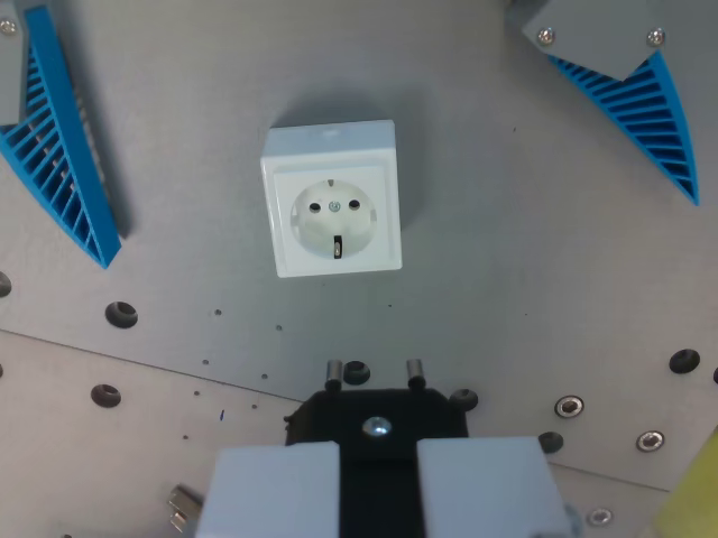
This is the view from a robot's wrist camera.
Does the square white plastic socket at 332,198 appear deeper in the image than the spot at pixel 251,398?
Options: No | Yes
No
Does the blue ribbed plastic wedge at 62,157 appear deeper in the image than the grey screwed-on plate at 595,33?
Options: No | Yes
Yes
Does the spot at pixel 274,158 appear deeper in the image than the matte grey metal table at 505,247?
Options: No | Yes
No
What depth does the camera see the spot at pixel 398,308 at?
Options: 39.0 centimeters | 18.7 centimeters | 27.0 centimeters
39.0 centimeters
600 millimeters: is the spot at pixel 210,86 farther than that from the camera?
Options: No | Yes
No
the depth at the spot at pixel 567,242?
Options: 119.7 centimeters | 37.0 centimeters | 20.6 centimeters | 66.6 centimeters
37.0 centimeters
